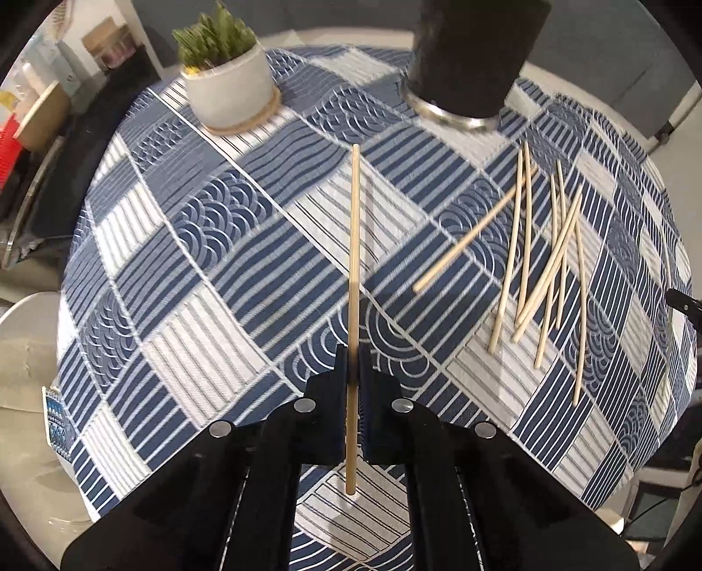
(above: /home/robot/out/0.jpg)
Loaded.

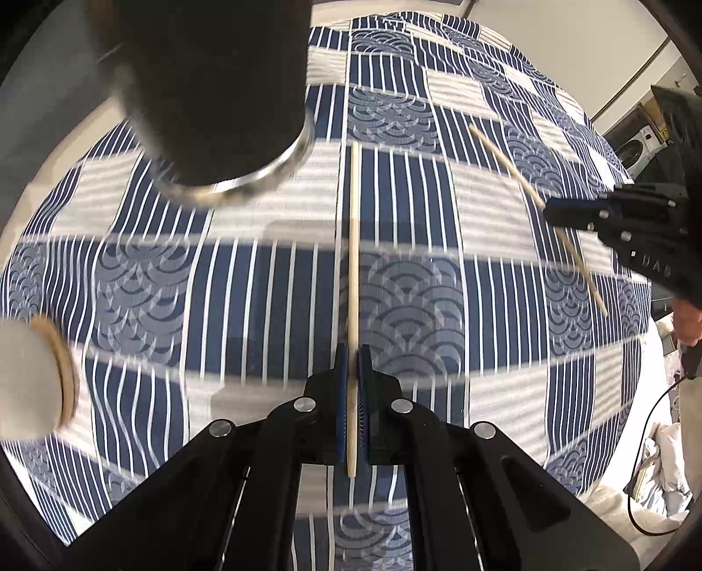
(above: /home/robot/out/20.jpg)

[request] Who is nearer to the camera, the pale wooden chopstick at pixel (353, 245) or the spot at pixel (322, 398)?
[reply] The spot at pixel (322, 398) is closest.
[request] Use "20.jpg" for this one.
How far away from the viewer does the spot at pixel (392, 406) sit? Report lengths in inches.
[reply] It's roughly 3.0 in from the lens.
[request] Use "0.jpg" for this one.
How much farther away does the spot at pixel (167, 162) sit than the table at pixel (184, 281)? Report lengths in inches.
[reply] by 1.2 in
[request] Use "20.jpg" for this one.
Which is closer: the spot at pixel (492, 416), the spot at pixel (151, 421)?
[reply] It looks like the spot at pixel (151, 421) is nearer.
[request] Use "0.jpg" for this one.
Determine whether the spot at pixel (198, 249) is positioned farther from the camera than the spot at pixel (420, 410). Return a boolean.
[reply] true
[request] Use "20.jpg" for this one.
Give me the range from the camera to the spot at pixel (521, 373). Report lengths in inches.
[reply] The spot at pixel (521, 373) sits about 5.6 in away.
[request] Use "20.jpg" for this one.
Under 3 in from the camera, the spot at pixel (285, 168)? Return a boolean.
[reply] false
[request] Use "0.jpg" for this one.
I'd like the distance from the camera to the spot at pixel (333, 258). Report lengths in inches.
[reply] Depth: 7.1 in.
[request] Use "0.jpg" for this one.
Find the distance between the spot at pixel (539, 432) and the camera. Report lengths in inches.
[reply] 5.9 in or so.
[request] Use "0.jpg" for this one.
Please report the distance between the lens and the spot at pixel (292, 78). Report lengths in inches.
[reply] About 9.1 in.
